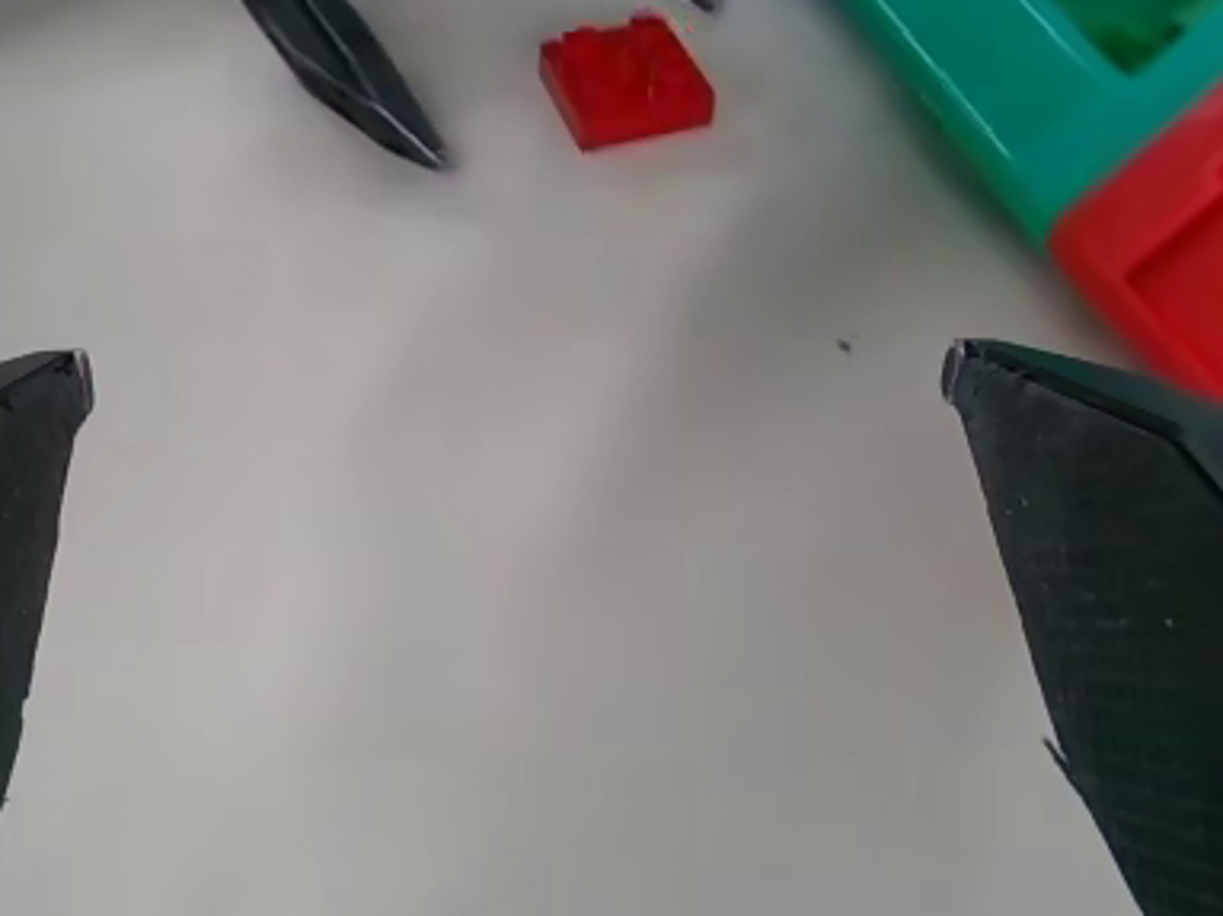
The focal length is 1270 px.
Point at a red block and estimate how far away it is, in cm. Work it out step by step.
Position in the image: (627, 81)
Edges: (553, 95), (694, 67)
Apparent size = √((694 − 553)² + (95 − 67)²) = 144 px
Physical size ≈ 3.2 cm
Depth = focal length × physical size / apparent size = 1270 × 3.2 / 144 = 28.2 cm
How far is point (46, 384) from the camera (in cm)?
9.1
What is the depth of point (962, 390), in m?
0.102
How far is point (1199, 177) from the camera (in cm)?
20.2
